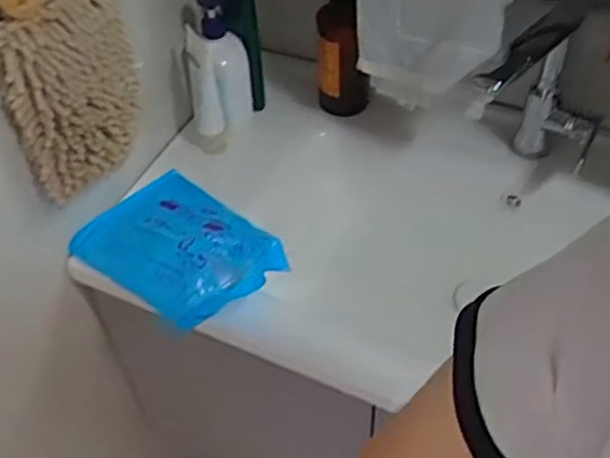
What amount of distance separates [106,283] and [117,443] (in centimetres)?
64.4

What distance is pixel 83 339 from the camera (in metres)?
1.26

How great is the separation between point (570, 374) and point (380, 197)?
2.500 feet

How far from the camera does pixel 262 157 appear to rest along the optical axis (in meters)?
1.01

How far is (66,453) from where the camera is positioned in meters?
1.31

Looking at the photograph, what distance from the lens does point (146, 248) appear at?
779 millimetres

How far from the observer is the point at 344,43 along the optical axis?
0.94m

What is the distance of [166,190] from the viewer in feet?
2.89

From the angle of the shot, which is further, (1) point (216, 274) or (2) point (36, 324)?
(2) point (36, 324)

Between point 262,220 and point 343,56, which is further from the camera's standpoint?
point 262,220

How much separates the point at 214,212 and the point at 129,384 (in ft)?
1.98

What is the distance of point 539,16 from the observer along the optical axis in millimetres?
796

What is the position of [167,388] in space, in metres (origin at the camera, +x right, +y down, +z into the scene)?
(-0.262, 0.304, 1.324)

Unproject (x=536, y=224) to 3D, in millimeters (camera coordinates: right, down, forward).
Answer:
(306, -7, 940)

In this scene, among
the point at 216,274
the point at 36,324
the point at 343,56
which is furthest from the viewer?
the point at 36,324

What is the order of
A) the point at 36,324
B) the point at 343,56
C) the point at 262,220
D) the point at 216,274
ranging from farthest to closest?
the point at 36,324 → the point at 262,220 → the point at 343,56 → the point at 216,274

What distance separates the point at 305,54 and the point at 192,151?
252 millimetres

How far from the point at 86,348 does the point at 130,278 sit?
54.3cm

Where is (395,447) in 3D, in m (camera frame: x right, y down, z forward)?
(0.050, 0.122, 0.394)

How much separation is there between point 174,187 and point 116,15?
0.25 m

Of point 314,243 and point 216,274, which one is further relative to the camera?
point 314,243

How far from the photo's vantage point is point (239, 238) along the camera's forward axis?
0.79 m

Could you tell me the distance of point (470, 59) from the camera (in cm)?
83.6
